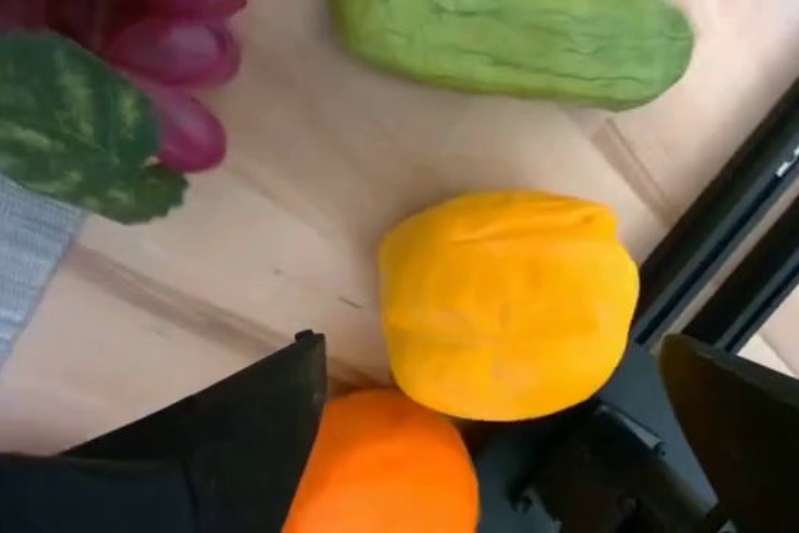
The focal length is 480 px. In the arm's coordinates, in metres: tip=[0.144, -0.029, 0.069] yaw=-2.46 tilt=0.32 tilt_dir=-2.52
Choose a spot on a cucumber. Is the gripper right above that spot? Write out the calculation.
Cucumber: pixel (512, 43)
Where the gripper would land: (456, 291)
Offset right in the image ≈ 0.021 m
Offset up in the image ≈ 0.067 m
Image right, in the arm's axes = (cos(yaw), sin(yaw)) = (cos(-2.46), sin(-2.46)) = (-0.777, -0.630)
Image up, in the arm's axes = (-sin(yaw), cos(yaw)) = (0.630, -0.777)
Move = offset right · image right + offset up · image up = 0.021 · (-0.777, -0.630) + 0.067 · (0.630, -0.777) = (0.026, -0.065) m
Goal = tip + move = (0.144, -0.029) + (0.026, -0.065) = (0.170, -0.094) m
Length of the move = √(0.026² + (-0.065)²) = 0.070 m
Lined up (within 0.02 m)? 0.070 ≥ 0.02, so no
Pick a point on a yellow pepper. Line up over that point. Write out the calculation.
Yellow pepper: pixel (508, 302)
Where the gripper would land: (456, 291)
Offset right in the image ≈ 0.015 m
Offset up in the image ≈ -0.004 m
Image right, in the arm's axes = (cos(yaw), sin(yaw)) = (cos(-2.46), sin(-2.46)) = (-0.777, -0.630)
Image up, in the arm's axes = (-sin(yaw), cos(yaw)) = (0.630, -0.777)
Move = offset right · image right + offset up · image up = 0.015 · (-0.777, -0.630) + (-0.004) · (0.630, -0.777) = (-0.014, -0.006) m
Goal = tip + move = (0.144, -0.029) + (-0.014, -0.006) = (0.130, -0.035) m
Length of the move = √((-0.014)² + (-0.006)²) = 0.015 m
Lined up already (within 0.02 m)? 0.015 < 0.02, so yes
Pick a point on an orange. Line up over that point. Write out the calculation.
Orange: pixel (386, 467)
Where the gripper would land: (456, 291)
Offset right in the image ≈ -0.023 m
Offset up in the image ≈ -0.063 m
Image right, in the arm's axes = (cos(yaw), sin(yaw)) = (cos(-2.46), sin(-2.46)) = (-0.777, -0.630)
Image up, in the arm's axes = (-sin(yaw), cos(yaw)) = (0.630, -0.777)
Move = offset right · image right + offset up · image up = -0.023 · (-0.777, -0.630) + (-0.063) · (0.630, -0.777) = (-0.022, 0.063) m
Goal = tip + move = (0.144, -0.029) + (-0.022, 0.063) = (0.122, 0.034) m
Length of the move = √((-0.022)² + 0.063²) = 0.067 m
Lined up already (within 0.02 m)? 0.067 ≥ 0.02, so no
